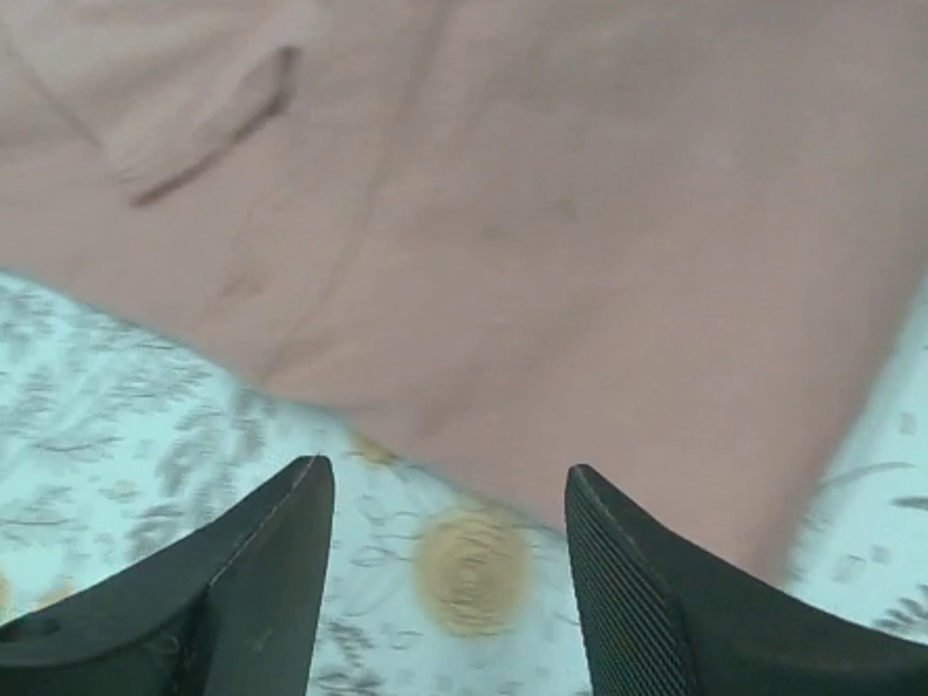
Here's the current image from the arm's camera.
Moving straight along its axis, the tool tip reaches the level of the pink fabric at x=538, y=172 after 14.3 cm.
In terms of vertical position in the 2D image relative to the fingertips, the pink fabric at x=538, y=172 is further up.
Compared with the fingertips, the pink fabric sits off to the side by 3.0 cm right.
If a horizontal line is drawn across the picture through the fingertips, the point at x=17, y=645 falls below it.
